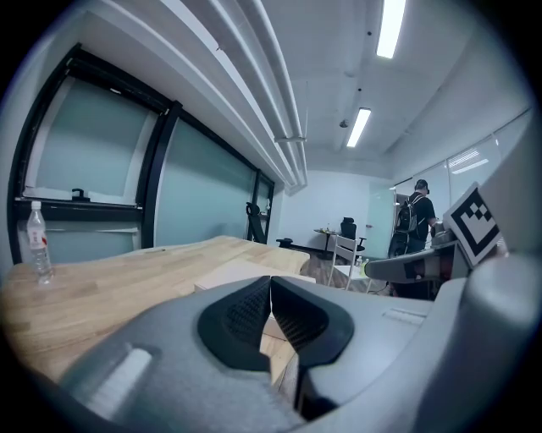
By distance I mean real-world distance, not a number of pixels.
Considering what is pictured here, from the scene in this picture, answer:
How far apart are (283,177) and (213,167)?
1912 millimetres

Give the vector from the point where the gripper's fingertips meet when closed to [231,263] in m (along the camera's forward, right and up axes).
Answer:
(0.345, -0.152, -0.129)

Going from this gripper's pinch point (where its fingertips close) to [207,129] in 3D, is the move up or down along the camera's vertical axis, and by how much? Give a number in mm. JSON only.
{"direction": "up", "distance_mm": 939}

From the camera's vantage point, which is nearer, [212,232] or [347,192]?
[212,232]

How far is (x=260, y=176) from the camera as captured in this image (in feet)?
7.986

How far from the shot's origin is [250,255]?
0.748 metres

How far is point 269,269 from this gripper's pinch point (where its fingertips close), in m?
0.391

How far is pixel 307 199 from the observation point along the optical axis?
385.5 cm

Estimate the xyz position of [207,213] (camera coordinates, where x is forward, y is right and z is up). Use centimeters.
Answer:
(139.1, -71.3, 1.8)

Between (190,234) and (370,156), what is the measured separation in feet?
17.063

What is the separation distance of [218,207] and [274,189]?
1.893 m

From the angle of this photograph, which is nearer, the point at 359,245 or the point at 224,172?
the point at 224,172

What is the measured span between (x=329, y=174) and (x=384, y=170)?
1.991 meters

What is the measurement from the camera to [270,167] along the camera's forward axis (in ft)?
7.068

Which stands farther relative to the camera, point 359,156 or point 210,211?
point 359,156

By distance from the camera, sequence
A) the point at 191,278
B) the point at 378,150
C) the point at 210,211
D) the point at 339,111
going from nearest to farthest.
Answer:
1. the point at 191,278
2. the point at 210,211
3. the point at 339,111
4. the point at 378,150

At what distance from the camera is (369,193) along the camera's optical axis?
134.67 inches

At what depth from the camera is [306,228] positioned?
3.801 m

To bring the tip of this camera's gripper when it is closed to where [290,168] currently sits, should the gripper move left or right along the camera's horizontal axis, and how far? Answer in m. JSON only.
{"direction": "right", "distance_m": 0.452}

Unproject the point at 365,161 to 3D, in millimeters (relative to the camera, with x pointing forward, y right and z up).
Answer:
(3465, 3144, 1786)

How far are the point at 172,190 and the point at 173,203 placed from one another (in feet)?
0.366

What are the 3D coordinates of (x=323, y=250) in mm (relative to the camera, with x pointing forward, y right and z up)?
(3608, 1622, -1074)

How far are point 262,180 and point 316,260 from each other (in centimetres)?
228.5

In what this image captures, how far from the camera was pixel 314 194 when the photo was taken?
381.7cm

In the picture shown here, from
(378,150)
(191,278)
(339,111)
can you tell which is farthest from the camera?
(378,150)

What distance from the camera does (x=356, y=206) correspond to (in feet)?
11.514

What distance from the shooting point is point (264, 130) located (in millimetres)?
1465
